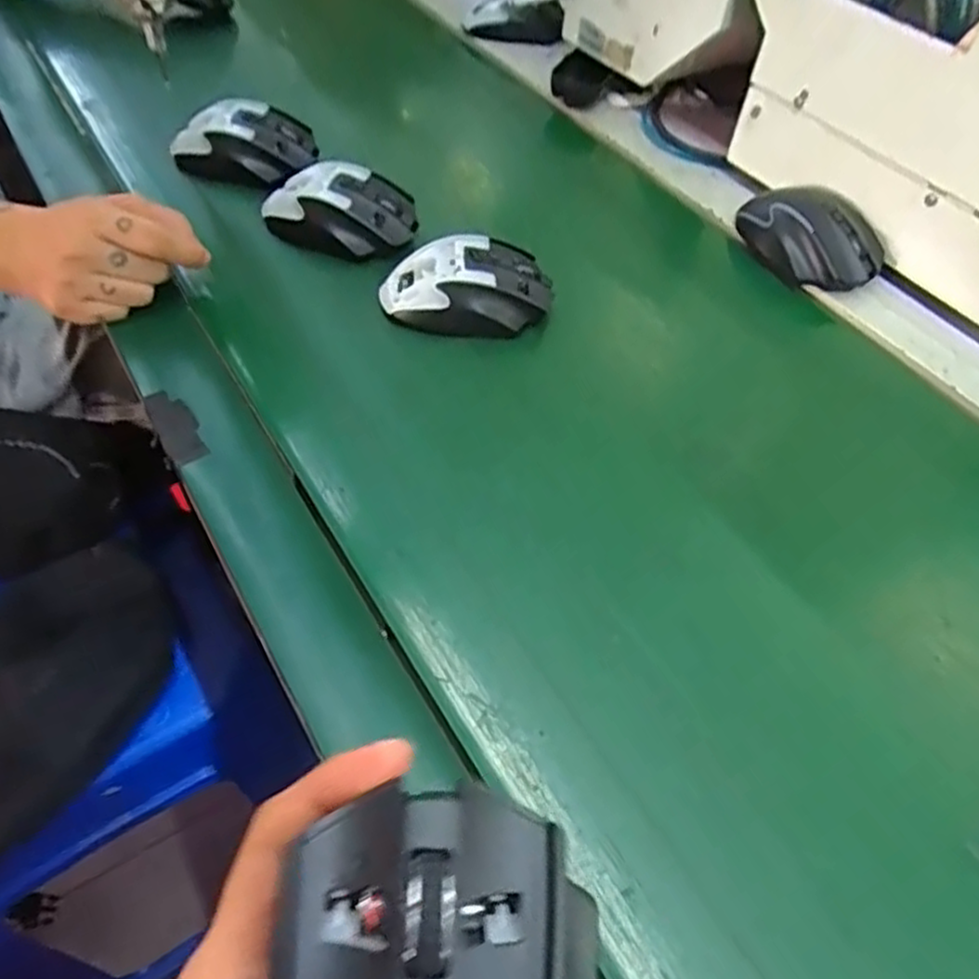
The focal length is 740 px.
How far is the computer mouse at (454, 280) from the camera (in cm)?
51.5
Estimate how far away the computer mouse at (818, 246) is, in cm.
56.6
